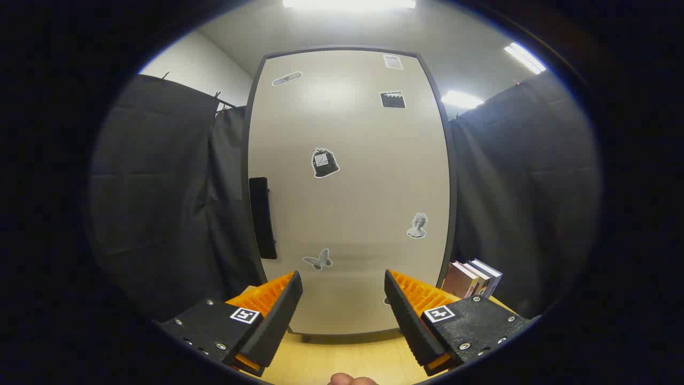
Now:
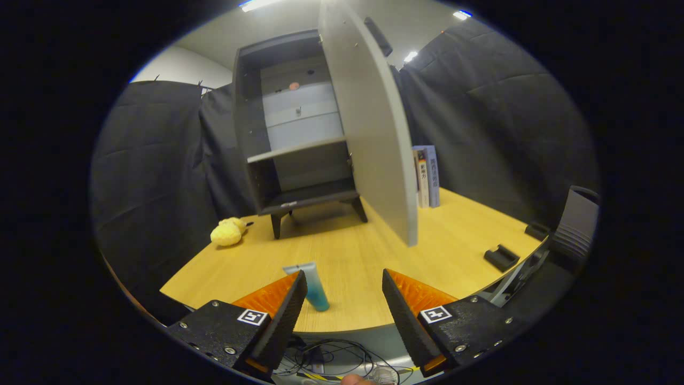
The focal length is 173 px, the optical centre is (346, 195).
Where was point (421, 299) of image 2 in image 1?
on the gripper
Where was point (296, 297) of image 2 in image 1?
on the gripper
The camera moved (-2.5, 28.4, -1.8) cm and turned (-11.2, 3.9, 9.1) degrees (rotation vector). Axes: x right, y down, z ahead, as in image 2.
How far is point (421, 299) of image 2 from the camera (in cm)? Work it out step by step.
Same point in image 1: it moves with the camera, so can't triangulate
Depth ≈ 8.4 cm
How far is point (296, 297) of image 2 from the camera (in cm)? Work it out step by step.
Same point in image 1: it moves with the camera, so can't triangulate
Depth ≈ 10.1 cm
